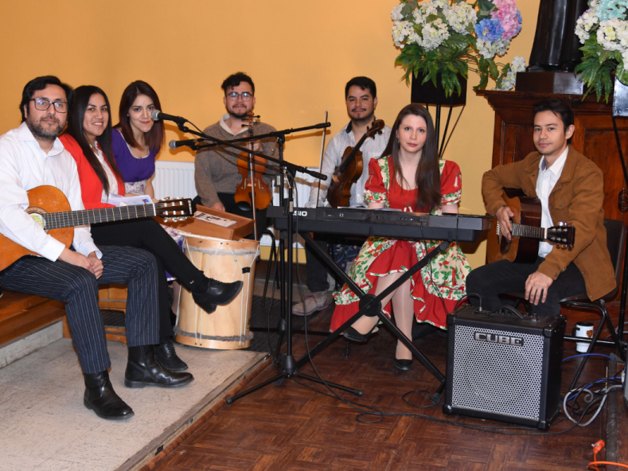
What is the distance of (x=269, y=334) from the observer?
341cm

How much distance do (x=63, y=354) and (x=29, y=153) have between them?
1.14 m

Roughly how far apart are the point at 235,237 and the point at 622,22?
2.09 m

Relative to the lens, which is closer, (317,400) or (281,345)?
(317,400)

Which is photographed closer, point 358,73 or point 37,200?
point 37,200

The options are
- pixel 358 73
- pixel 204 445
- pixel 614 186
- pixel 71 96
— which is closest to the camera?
pixel 204 445

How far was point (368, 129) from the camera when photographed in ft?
13.6

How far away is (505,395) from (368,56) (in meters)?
2.91

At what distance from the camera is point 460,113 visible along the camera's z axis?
179 inches

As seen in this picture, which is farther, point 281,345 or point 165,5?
point 165,5

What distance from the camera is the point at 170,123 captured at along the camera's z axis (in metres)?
5.18

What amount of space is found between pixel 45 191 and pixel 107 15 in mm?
3025

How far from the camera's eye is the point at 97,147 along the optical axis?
3.20 metres

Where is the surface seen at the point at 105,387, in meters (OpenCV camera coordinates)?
(-0.83, 0.61, 2.59)

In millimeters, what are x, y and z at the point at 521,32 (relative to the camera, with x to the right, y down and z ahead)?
(1396, -1367, 4401)

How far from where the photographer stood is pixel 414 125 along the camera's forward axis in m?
3.11

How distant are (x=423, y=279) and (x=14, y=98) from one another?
13.3ft

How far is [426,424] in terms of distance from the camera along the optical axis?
2612 millimetres

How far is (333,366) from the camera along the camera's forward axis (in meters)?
3.24

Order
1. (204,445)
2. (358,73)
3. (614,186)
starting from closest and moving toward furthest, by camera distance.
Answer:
(204,445) < (614,186) < (358,73)

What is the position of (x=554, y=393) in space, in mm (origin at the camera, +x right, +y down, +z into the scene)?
(934, 614, 2548)

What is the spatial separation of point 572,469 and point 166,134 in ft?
12.7

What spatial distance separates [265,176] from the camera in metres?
4.22
